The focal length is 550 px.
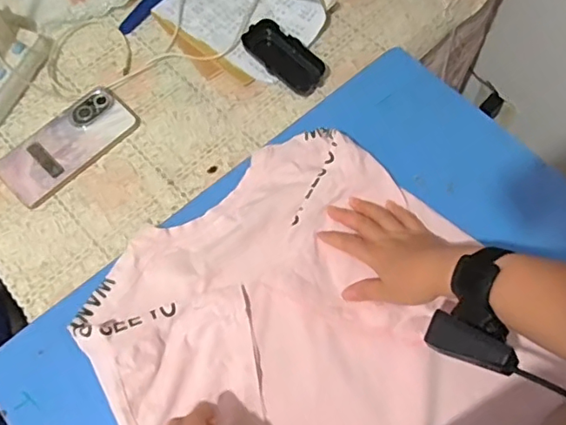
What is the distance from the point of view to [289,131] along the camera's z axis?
683 mm

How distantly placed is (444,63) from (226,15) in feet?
1.169

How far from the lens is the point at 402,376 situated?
53.2cm

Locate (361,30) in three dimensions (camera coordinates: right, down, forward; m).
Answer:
(0.107, -0.250, 0.749)

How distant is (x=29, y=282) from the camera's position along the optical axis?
1.991 feet

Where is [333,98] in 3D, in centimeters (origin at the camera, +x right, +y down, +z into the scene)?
(6.5, -14.7, 70.6)

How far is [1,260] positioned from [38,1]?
1.184 ft

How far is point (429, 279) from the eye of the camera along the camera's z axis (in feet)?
1.624

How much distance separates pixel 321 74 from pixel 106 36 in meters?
0.302

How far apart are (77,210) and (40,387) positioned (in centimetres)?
20.1

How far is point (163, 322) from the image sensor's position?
1.788 ft

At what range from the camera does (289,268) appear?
568 mm

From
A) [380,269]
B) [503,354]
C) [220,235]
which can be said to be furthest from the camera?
[220,235]

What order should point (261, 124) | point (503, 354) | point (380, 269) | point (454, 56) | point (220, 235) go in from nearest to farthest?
1. point (503, 354)
2. point (380, 269)
3. point (220, 235)
4. point (261, 124)
5. point (454, 56)

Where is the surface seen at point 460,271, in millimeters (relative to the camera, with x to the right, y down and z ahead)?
(147, 48, 453)

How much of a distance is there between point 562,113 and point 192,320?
775mm

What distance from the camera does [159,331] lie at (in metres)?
0.542

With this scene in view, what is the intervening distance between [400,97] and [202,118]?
25.2cm

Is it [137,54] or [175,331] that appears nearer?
[175,331]

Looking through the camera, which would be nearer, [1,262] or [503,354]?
[503,354]

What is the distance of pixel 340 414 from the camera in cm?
52.0

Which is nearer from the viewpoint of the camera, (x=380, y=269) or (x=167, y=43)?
(x=380, y=269)

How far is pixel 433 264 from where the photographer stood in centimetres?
49.1
